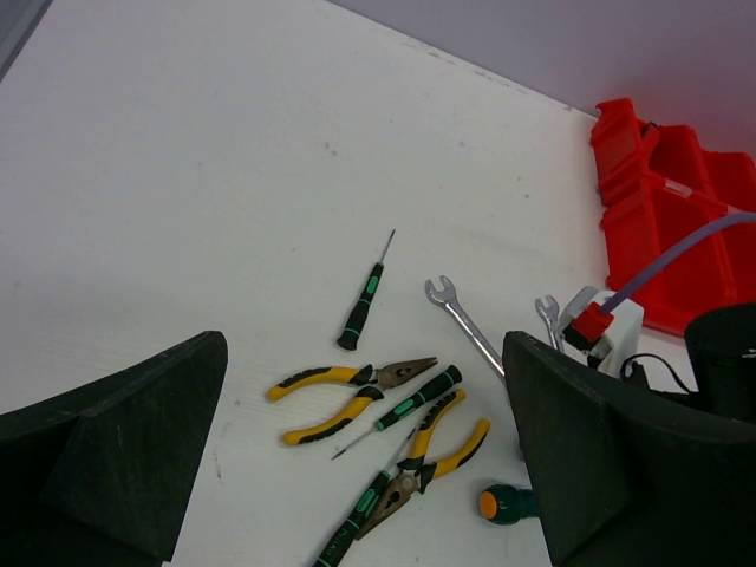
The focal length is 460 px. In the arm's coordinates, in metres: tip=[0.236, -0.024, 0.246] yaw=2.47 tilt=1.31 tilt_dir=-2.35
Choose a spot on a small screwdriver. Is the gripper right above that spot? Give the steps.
Small screwdriver: pixel (450, 377)
Going straight down, the gripper lands at: (261, 429)
Gap right in the picture: about 0.172 m
Gap up in the picture: about 0.054 m
Picture right, in the arm's axes = (cos(yaw), sin(yaw)) = (cos(2.47), sin(2.47)) = (-0.783, 0.622)
Picture up, in the arm's axes = (-sin(yaw), cos(yaw)) = (-0.622, -0.783)
Move = gap right * picture right + gap up * picture up = 0.172 * (-0.783, 0.622) + 0.054 * (-0.622, -0.783) = (-0.168, 0.065) m
New position = tip + move = (0.236, -0.024) + (-0.168, 0.065) = (0.068, 0.041) m
Length of the move = sqrt((-0.168)^2 + 0.065^2) = 0.180 m
Lined up (within 0.02 m)? 0.180 >= 0.02, so no
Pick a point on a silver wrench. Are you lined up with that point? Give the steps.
Silver wrench: pixel (444, 298)
Going straight down, the gripper lands at: (261, 429)
Gap right in the picture: about 0.175 m
Gap up in the picture: about 0.139 m
Picture right, in the arm's axes = (cos(yaw), sin(yaw)) = (cos(2.47), sin(2.47)) = (-0.783, 0.622)
Picture up, in the arm's axes = (-sin(yaw), cos(yaw)) = (-0.622, -0.783)
Move = gap right * picture right + gap up * picture up = 0.175 * (-0.783, 0.622) + 0.139 * (-0.622, -0.783) = (-0.223, 0.000) m
New position = tip + move = (0.236, -0.024) + (-0.223, 0.000) = (0.013, -0.024) m
Length of the move = sqrt((-0.223)^2 + 0.000^2) = 0.223 m
Lined up (within 0.02 m)? 0.223 >= 0.02, so no
